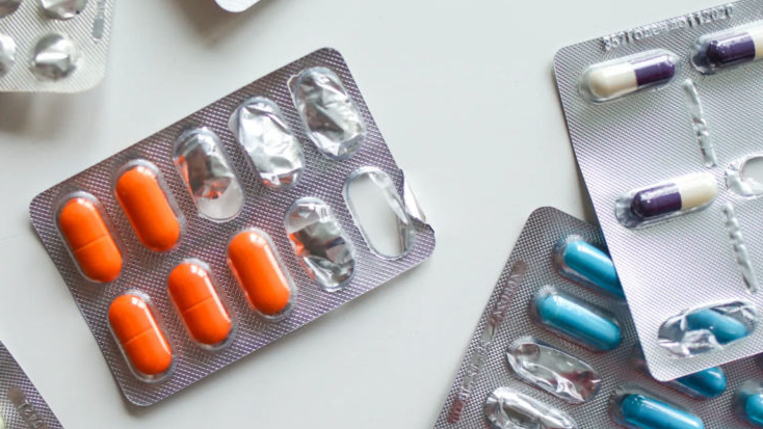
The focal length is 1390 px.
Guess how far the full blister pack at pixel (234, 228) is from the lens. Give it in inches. 11.4
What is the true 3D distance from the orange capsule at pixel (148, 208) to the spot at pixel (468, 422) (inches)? 3.2
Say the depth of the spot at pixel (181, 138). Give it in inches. 11.3
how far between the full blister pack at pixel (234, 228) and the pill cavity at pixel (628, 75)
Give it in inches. 3.4
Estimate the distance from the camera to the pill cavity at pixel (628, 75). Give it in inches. 11.2
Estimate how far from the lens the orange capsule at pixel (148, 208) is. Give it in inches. 11.1
